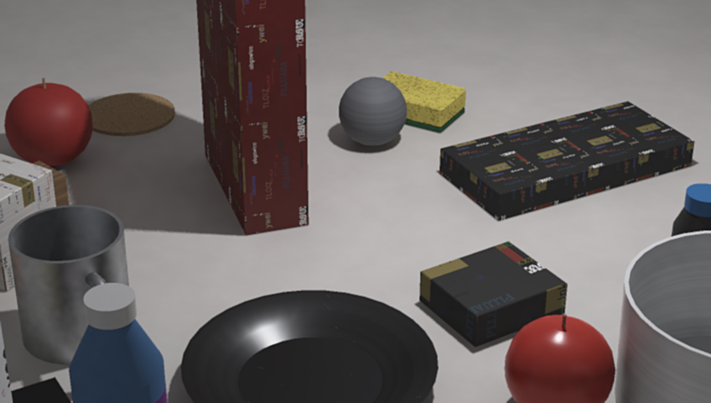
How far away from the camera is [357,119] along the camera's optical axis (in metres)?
1.282

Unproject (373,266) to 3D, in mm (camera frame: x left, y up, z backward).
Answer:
(-15, -54, -1127)

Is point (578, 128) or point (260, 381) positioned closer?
point (260, 381)

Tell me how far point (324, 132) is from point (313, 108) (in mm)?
56

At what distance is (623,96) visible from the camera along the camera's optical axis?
1421 mm

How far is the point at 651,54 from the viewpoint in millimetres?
1516

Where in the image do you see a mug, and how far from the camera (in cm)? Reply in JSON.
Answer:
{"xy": [63, 281], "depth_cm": 97.0}

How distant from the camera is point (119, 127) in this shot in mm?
1344

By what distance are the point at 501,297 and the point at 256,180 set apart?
244mm

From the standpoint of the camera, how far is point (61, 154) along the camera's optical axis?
1.250 metres

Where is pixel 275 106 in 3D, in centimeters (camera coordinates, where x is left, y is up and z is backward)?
(6.7, 7.9, -111.8)

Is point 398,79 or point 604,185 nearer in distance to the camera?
point 604,185

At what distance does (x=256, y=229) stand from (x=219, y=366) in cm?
20.6

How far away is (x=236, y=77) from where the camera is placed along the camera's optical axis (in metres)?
1.106

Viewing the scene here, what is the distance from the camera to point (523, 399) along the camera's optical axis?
926 millimetres

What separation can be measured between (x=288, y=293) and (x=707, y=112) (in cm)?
55.7

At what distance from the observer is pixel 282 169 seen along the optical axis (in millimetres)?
1149

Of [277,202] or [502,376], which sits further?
[277,202]

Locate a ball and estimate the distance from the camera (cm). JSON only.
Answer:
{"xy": [372, 111], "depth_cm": 127.7}
